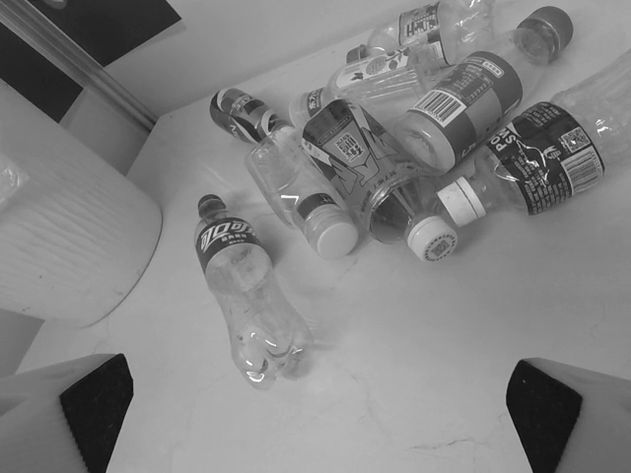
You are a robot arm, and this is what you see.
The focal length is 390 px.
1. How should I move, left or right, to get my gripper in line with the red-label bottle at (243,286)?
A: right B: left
B
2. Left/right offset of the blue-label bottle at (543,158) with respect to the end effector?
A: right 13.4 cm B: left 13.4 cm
A
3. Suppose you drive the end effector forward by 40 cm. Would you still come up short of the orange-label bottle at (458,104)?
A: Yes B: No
B
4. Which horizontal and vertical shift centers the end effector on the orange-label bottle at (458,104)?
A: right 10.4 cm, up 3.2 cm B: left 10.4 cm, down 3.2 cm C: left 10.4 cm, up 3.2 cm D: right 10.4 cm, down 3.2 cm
A
